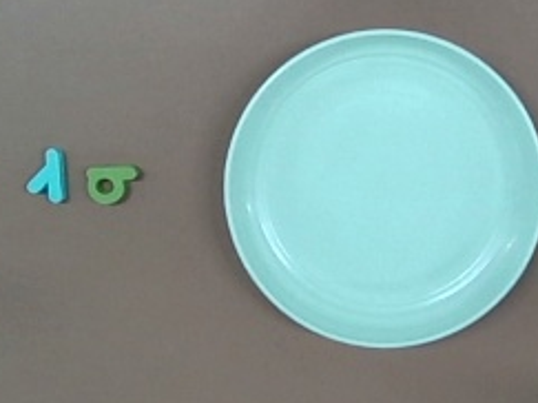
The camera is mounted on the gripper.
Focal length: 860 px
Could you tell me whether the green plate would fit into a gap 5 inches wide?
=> no
